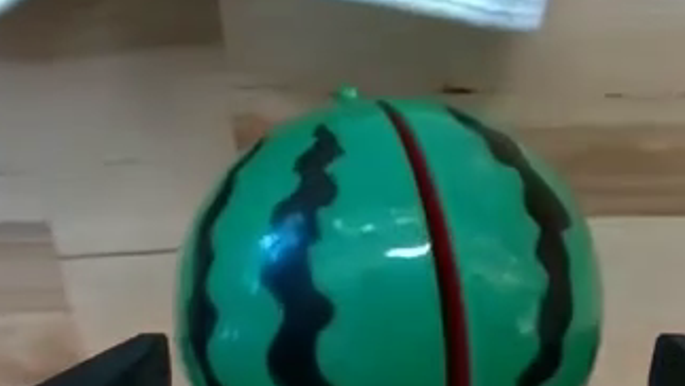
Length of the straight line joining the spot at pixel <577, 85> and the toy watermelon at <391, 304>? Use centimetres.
About 6.3 cm
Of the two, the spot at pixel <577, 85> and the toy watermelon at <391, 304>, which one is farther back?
The spot at pixel <577, 85>
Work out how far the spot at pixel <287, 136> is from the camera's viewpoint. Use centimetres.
About 9.3 cm
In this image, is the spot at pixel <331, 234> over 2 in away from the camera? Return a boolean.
True
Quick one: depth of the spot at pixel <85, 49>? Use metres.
About 0.123 m
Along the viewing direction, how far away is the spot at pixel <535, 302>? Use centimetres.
About 8.1 cm
